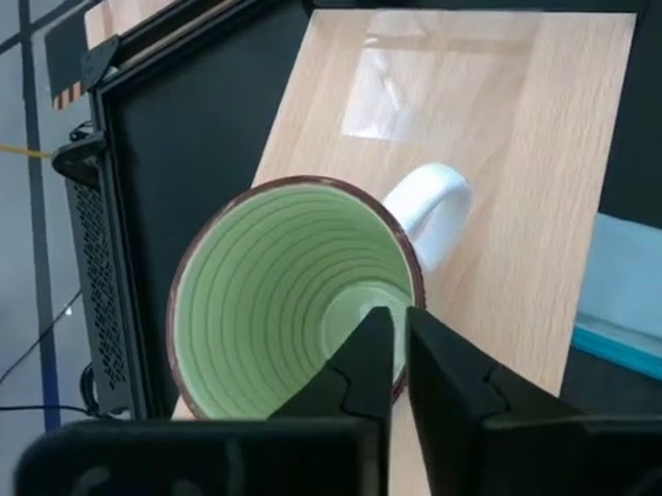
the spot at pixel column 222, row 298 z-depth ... 16 cm.
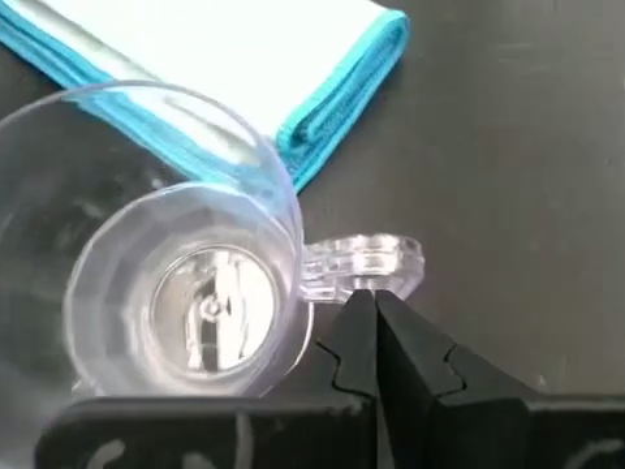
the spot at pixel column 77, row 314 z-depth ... 15 cm.
